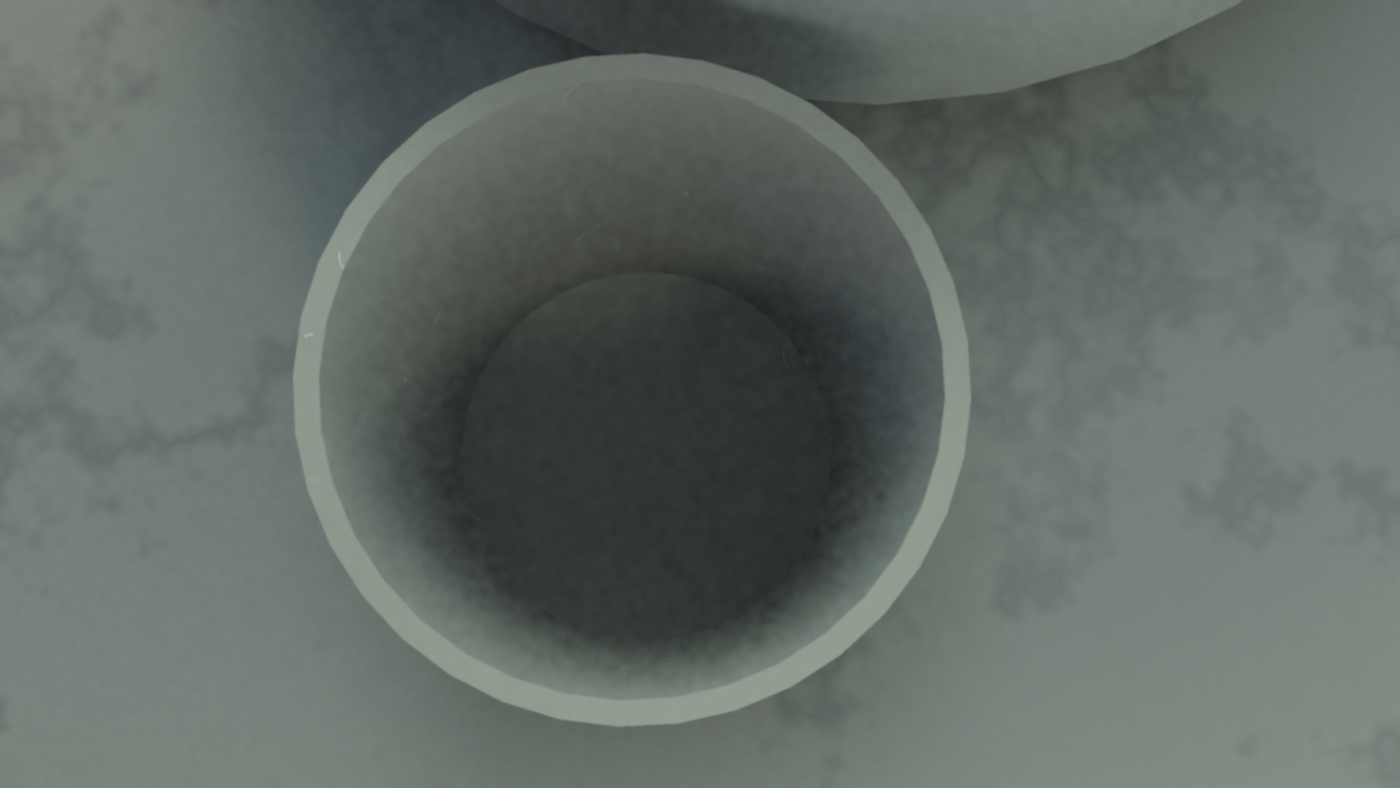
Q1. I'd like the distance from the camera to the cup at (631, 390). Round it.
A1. That's 0.57 meters.

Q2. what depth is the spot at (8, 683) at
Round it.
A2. That's 0.57 meters.

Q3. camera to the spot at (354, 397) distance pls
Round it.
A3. Its depth is about 0.51 meters.

